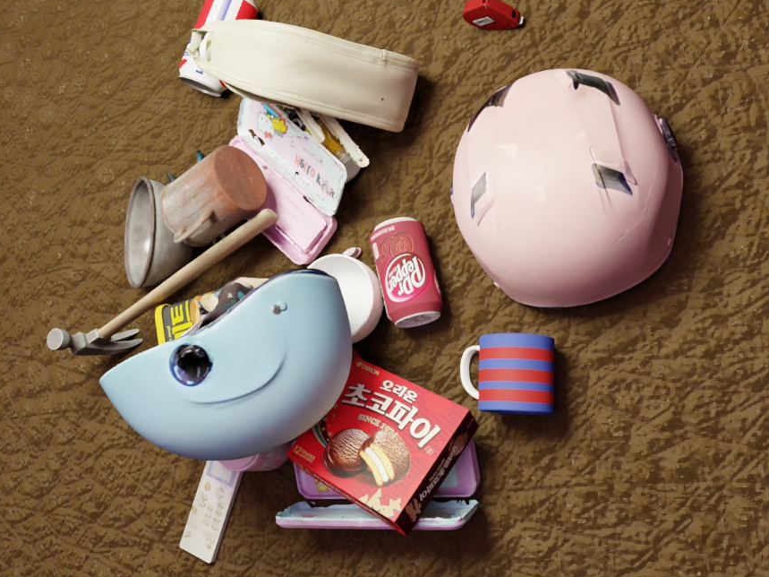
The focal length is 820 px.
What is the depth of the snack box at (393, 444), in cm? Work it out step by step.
Endpoints: (291, 444), (419, 525)
Actual size ≈ 15.7 cm
Size in the image = √((419 - 291)² + (525 - 444)²) = 151 px
Distance = focal length · actual size / size in the image = 820 · 15.7 / 151 = 85.3 cm
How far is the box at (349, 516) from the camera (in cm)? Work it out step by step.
Endpoints: (275, 514), (478, 486)
Actual size ≈ 21.6 cm
Size in the image = √((478 - 275)² + (514 - 486)²) = 205 px
Distance = focal length · actual size / size in the image = 820 · 21.6 / 205 = 86.4 cm
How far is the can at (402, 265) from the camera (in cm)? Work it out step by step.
Endpoints: (392, 218), (417, 326)
Actual size ≈ 12.5 cm
Size in the image = √((417 - 392)² + (326 - 218)²) = 111 px
Distance = focal length · actual size / size in the image = 820 · 12.5 / 111 = 92.3 cm
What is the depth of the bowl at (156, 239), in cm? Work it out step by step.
Endpoints: (146, 177), (146, 288)
Actual size ≈ 14.5 cm
Size in the image = 288 - 177 = 111 px
Distance = focal length · actual size / size in the image = 820 · 14.5 / 111 = 107.1 cm
